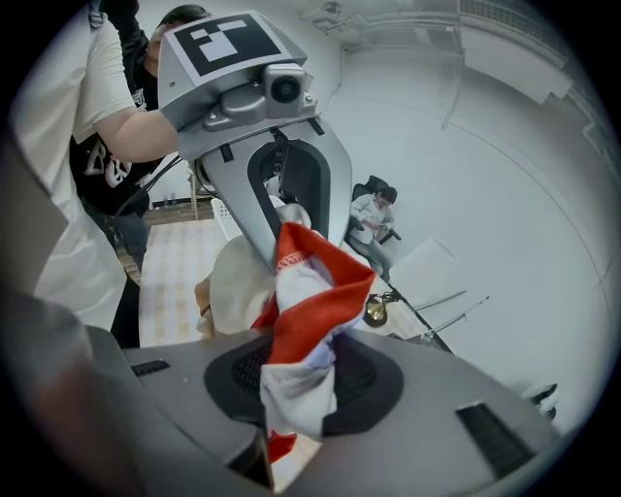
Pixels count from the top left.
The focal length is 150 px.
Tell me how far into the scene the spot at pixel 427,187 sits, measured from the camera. approximately 121.4 cm
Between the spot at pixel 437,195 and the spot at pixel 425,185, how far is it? approximately 15.6 cm
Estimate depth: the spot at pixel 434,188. approximately 116.4 cm
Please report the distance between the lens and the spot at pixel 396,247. approximately 158.8 cm
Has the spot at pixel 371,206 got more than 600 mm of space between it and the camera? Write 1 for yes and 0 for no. 1
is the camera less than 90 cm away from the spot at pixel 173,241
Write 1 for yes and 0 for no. 1
